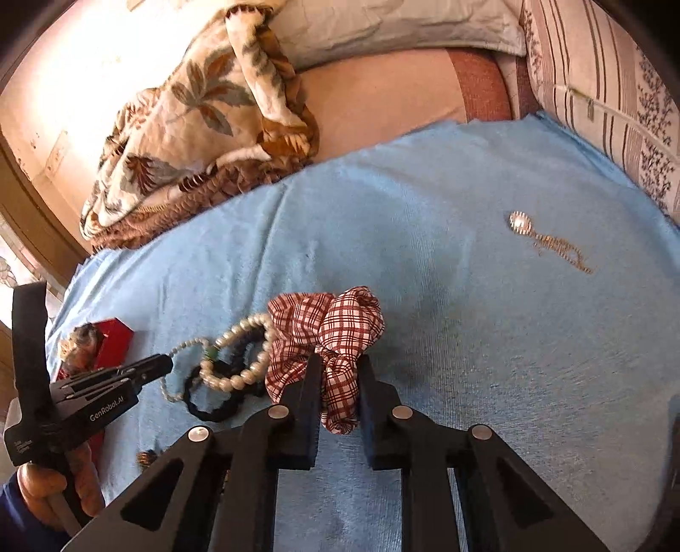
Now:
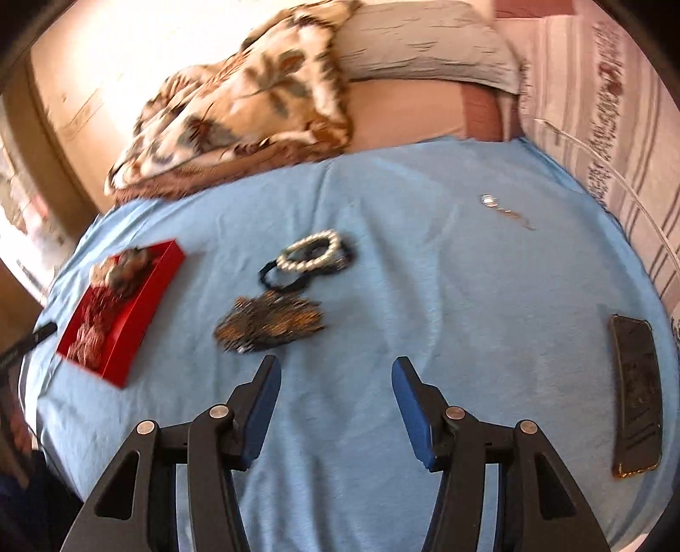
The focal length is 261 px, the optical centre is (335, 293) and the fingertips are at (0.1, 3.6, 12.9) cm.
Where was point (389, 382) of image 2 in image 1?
out of view
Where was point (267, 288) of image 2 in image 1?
[190, 412]
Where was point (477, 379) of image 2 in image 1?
out of view
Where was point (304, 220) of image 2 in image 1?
[243, 287]
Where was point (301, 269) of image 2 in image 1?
[226, 388]
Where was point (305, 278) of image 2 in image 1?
[236, 399]
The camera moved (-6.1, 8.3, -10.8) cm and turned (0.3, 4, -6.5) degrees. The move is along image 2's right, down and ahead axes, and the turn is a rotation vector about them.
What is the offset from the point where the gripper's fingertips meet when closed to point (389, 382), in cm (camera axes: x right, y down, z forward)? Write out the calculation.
Match in image 1: out of view, so can't triangulate
Depth ≈ 18.5 cm
Right of the camera ≈ 4.1 cm
Down from the camera ≈ 6.7 cm
Offset = (right, down, depth) − fingertips = (4.1, 6.7, 18.5) − (0.1, 3.6, 12.9) = (4.0, 3.1, 5.6) cm
Between the fingers? no
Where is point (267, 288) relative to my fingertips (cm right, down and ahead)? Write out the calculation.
Match in image 1: (190, 412)
Lens distortion: too large to triangulate
Depth ≈ 26.5 cm
Right of the camera ≈ -7.1 cm
Down from the camera ≈ -0.6 cm
Offset = (right, down, depth) − fingertips = (-7.1, -0.6, 26.5) − (0.1, 3.6, 12.9) = (-7.2, -4.2, 13.6) cm
Between the fingers? no
